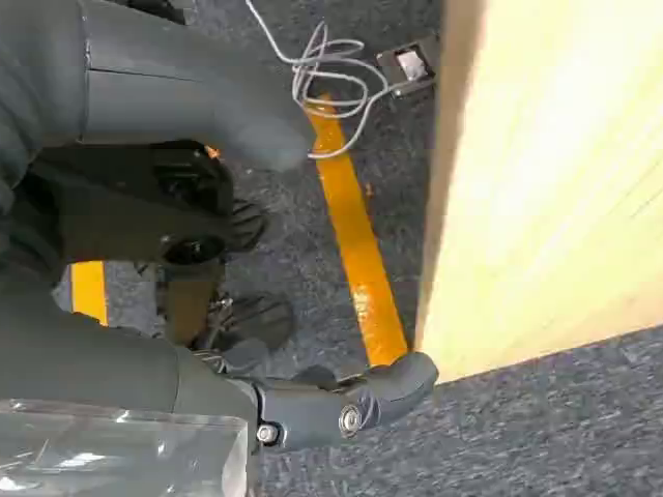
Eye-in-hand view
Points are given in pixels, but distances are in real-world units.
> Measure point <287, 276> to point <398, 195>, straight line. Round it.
roughly 0.22m
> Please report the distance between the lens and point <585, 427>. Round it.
roughly 0.59m
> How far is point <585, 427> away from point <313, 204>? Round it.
roughly 0.50m
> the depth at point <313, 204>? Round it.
roughly 0.74m
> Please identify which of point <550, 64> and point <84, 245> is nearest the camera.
point <550, 64>
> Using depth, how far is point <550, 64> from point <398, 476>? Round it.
roughly 0.60m
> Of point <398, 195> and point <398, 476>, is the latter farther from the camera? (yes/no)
no
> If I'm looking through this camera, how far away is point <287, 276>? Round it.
roughly 0.70m
